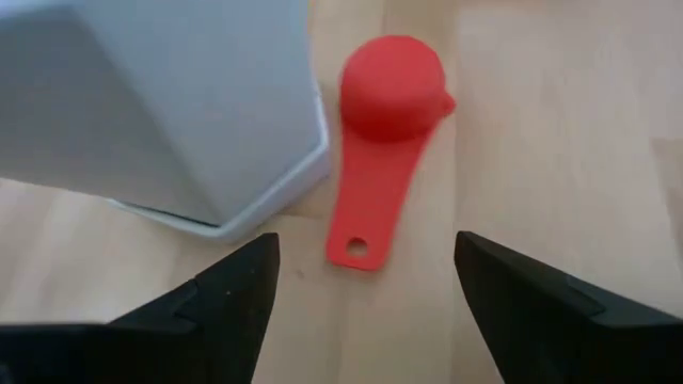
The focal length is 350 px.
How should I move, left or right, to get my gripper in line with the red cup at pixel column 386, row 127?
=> Relative to my fingers, the red cup at pixel column 386, row 127 is on my right.
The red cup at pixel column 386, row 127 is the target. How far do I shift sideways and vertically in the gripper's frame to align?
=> The in-plane displacement from the gripper axis to the red cup at pixel column 386, row 127 amounts to 0.5 inches right and 0.9 inches up.
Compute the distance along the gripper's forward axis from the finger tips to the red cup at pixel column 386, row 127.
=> Along where the gripper points, the separation between its tips and the red cup at pixel column 386, row 127 is 3.1 inches.
